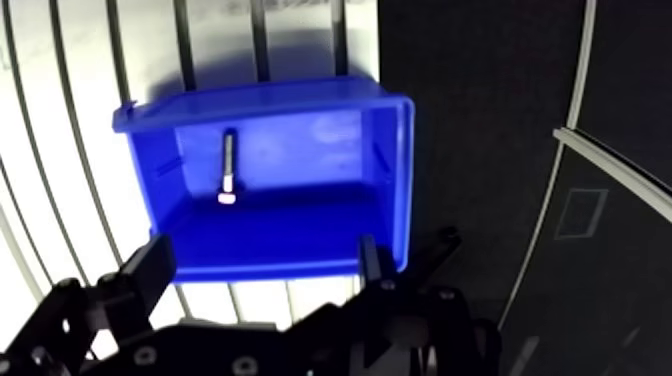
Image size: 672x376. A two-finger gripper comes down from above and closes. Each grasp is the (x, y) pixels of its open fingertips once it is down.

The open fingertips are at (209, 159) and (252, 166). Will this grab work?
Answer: Yes

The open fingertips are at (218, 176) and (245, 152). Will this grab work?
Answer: No

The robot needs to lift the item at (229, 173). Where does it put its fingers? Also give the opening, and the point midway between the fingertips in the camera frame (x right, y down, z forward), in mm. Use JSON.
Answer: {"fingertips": [[209, 159], [251, 166]], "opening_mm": 30, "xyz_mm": [-70, -24, 256]}

